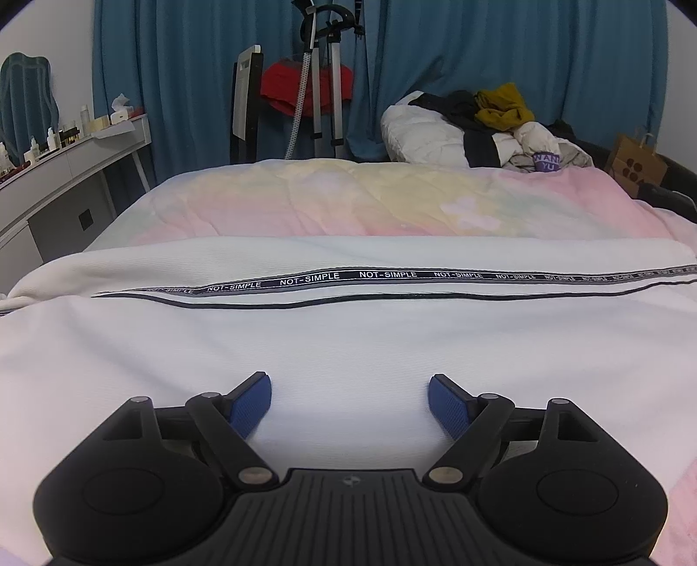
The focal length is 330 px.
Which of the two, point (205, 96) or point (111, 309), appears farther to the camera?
point (205, 96)

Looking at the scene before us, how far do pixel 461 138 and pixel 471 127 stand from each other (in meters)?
0.09

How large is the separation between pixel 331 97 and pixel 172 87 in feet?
3.04

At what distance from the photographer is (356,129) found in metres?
1.44

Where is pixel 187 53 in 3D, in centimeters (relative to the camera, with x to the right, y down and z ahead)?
(-84.7, -131.8, 115.6)

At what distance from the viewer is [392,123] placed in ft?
3.68

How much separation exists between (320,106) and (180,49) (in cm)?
91.3

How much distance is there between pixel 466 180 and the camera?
0.47 m

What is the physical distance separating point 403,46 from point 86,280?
1585mm

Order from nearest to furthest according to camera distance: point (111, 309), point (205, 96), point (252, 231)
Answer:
point (111, 309) < point (252, 231) < point (205, 96)

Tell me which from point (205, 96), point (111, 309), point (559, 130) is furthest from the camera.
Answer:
point (205, 96)

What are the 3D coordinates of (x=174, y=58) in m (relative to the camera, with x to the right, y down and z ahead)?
(-0.939, -1.328, 1.183)

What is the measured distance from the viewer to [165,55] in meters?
1.15

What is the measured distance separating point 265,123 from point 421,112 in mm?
768

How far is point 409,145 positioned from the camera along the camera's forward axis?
1009mm

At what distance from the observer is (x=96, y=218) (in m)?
1.44

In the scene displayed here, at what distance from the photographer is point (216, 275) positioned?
0.24 meters

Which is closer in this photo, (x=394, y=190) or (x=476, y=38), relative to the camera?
(x=394, y=190)

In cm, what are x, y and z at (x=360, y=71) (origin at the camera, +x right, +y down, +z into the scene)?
(5.2, -111.1, 125.7)

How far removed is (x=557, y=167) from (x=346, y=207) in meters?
0.95

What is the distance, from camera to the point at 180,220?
13.94 inches

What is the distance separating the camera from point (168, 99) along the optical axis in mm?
1294

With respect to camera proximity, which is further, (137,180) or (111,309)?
(137,180)
